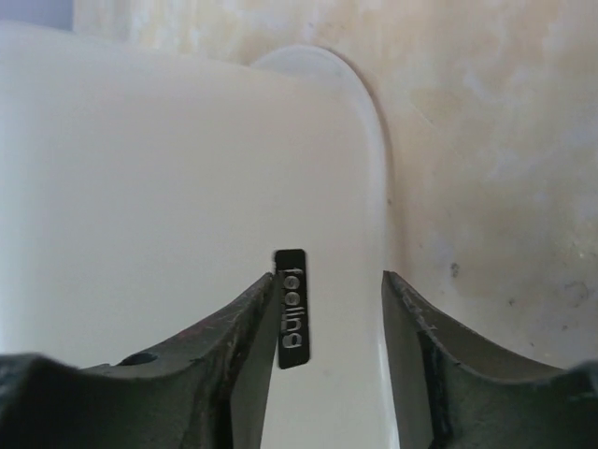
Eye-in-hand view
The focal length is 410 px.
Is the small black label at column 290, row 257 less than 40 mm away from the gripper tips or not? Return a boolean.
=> true
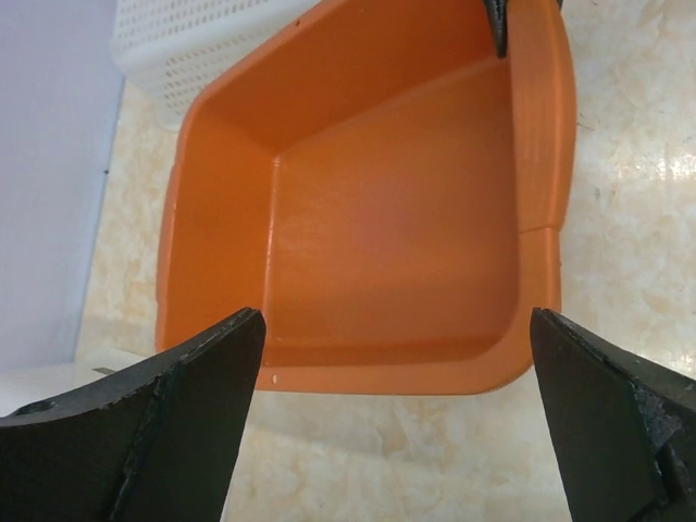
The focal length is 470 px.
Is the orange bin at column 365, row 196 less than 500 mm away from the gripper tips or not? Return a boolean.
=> true
